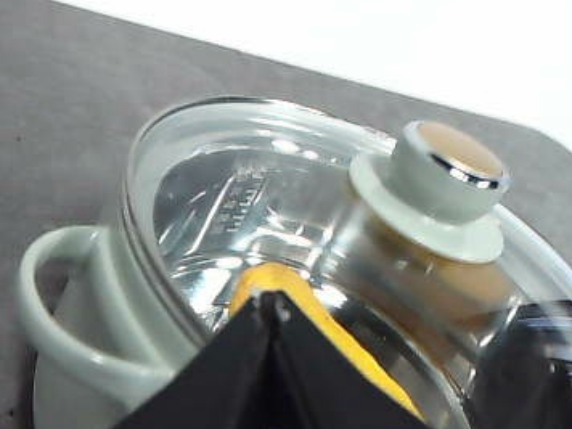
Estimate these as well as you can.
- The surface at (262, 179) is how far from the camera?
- ~15.0 in
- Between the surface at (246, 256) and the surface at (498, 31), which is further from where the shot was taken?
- the surface at (498, 31)
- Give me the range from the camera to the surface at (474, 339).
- ~15.1 in
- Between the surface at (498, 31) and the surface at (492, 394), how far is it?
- ~30.6 in
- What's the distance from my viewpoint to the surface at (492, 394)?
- ~14.8 in
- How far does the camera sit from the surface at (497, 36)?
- ~41.1 in
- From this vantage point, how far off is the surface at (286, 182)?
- ~15.3 in
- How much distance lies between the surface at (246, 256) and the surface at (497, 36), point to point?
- ~31.0 in
